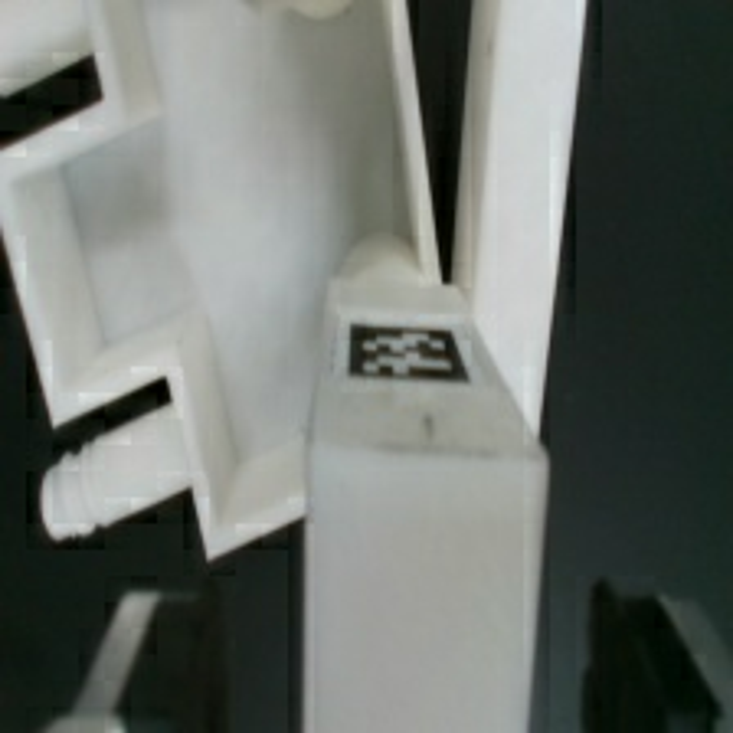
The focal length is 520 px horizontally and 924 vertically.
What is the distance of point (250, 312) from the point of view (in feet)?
0.515

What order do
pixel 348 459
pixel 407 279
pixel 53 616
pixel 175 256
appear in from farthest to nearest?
pixel 53 616
pixel 175 256
pixel 407 279
pixel 348 459

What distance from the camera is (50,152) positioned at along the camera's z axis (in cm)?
12.8

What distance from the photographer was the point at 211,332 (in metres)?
0.158

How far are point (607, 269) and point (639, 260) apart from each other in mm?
10

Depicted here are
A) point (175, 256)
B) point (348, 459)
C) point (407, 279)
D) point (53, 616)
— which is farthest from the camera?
point (53, 616)

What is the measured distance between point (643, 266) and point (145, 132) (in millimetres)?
151

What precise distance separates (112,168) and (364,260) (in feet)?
0.244

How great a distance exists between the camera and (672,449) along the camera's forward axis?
17.3 cm

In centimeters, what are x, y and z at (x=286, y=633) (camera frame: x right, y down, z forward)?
(-3.0, 5.3, 17.9)

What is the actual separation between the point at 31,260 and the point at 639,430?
0.593ft

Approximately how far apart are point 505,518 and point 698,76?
0.131 metres

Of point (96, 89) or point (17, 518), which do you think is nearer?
point (96, 89)

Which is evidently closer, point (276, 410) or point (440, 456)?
point (440, 456)

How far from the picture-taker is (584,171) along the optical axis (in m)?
0.156

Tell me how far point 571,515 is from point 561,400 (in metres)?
0.024

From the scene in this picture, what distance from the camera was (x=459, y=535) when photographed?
0.067m

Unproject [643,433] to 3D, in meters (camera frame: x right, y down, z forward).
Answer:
(0.089, 0.014, 0.171)

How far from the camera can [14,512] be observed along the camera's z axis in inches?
6.57

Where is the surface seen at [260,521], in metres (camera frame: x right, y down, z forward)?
(-0.030, 0.024, 0.139)

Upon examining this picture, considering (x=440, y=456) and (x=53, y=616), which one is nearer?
(x=440, y=456)

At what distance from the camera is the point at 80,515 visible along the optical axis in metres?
0.148

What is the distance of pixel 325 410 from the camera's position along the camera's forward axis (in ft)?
0.237
